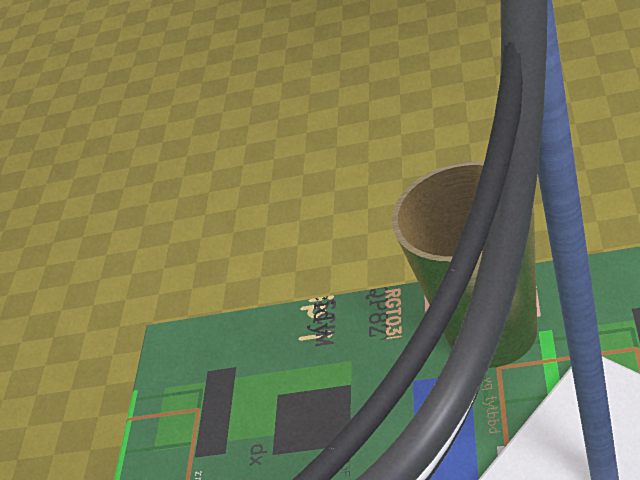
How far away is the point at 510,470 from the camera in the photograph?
47.2 cm

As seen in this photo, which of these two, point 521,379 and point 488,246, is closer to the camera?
point 488,246

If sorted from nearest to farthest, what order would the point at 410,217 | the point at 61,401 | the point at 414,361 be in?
the point at 414,361 → the point at 410,217 → the point at 61,401

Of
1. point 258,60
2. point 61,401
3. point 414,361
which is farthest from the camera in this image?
point 258,60

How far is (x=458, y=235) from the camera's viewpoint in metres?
0.537

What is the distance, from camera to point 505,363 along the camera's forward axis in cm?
53.3

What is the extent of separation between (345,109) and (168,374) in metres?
1.335

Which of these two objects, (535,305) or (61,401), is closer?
(535,305)

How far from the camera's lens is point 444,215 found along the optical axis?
0.528 metres

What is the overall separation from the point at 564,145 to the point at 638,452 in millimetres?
203

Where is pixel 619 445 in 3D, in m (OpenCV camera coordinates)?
(0.136, 0.093, 0.466)

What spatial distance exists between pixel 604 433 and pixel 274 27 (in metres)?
1.829

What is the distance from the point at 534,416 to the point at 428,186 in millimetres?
124

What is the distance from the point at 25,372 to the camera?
162.4 centimetres

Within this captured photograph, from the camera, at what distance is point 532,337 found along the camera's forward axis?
0.534 m

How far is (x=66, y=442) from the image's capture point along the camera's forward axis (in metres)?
1.496

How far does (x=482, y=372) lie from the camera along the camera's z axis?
32.6 centimetres

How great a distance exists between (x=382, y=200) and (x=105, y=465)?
0.604m

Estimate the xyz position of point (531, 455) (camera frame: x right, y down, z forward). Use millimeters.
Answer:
(98, 100, 475)

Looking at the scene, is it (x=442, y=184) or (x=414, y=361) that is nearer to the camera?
(x=414, y=361)

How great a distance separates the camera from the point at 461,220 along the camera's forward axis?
0.532 meters

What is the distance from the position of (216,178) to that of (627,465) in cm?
143.9

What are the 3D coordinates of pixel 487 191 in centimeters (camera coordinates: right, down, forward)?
(4.9, -1.4, 30.1)
